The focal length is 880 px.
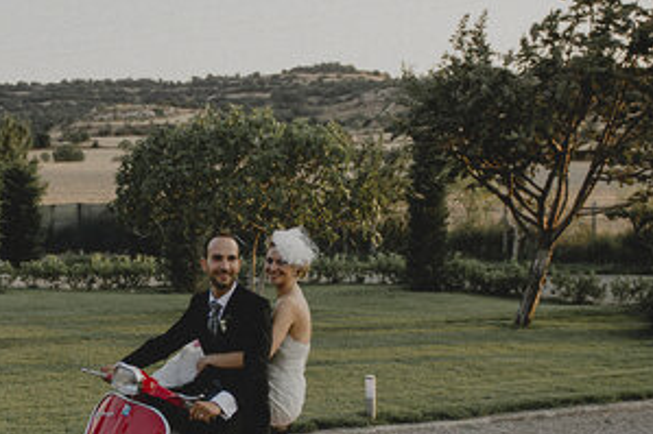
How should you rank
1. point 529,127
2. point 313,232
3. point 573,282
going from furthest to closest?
point 573,282 > point 313,232 > point 529,127

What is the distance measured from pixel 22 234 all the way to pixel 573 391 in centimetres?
2222

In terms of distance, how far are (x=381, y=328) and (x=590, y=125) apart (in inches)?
216

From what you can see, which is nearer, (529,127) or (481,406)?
(481,406)

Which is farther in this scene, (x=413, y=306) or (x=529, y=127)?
(x=413, y=306)

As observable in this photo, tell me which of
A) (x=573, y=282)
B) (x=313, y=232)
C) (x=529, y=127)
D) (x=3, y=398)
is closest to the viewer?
(x=3, y=398)

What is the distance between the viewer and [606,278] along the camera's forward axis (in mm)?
28505

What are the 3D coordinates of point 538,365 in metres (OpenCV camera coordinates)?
(2.82, 2.05, 12.63)

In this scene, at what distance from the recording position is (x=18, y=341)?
1325 cm

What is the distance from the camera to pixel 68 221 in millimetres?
34179

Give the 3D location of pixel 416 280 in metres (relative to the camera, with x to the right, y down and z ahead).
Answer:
(2.43, 1.82, 25.68)

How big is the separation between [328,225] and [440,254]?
25.7ft

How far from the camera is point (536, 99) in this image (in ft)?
53.1

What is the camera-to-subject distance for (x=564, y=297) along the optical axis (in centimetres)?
2327

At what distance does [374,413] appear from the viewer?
879 cm

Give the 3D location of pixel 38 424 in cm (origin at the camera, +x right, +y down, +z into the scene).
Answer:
(-266, 192, 777)

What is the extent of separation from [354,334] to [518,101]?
4958 millimetres

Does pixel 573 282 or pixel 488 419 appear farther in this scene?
pixel 573 282

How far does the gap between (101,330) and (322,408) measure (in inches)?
277

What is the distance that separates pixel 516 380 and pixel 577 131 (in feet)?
24.7

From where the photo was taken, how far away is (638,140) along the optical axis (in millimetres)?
17207

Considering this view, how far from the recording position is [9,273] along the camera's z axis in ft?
77.6

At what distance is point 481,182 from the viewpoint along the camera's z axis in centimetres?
1752
